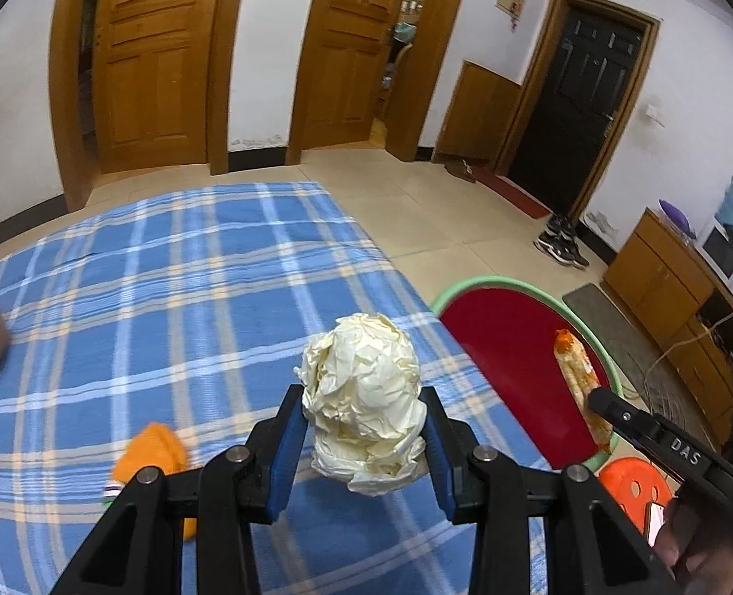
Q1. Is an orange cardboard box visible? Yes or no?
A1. no

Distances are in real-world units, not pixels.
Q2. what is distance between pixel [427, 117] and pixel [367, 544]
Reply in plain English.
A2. I'd say 240.9 cm.

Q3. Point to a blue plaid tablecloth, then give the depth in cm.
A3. [164, 281], 23.1 cm

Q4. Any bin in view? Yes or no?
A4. yes

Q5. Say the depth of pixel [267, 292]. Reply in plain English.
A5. That's 24.9 cm.

